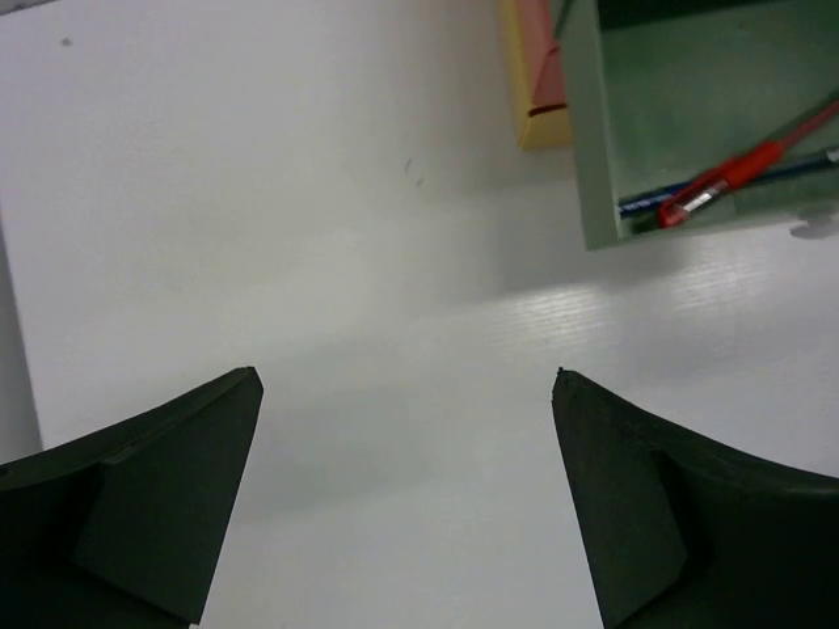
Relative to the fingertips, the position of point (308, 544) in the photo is lower.
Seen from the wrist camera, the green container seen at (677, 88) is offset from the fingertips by 13 cm to the right.
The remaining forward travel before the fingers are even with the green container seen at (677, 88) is 16 cm.
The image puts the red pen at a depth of 23 cm.
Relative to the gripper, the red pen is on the right.
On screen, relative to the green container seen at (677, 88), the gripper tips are lower.
